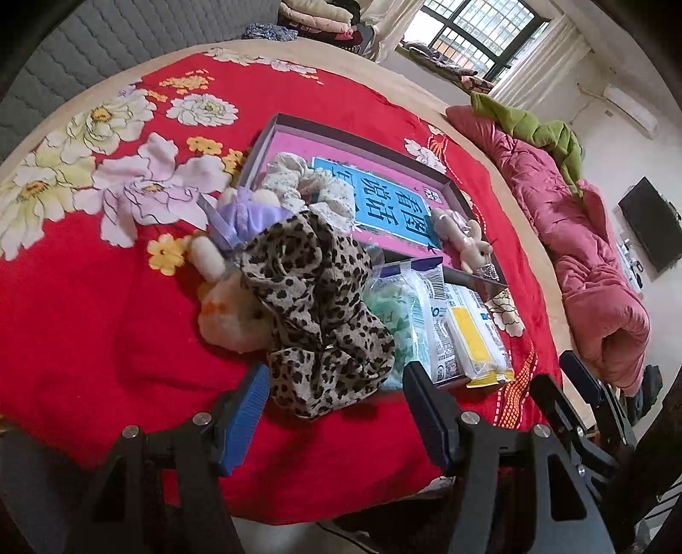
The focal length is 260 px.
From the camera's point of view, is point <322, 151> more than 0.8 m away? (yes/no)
No
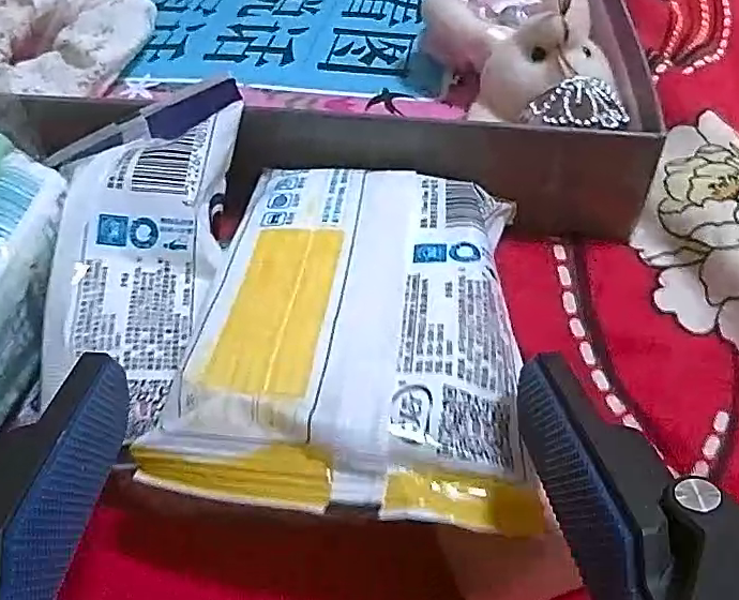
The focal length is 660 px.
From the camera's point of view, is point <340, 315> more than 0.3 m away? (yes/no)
No
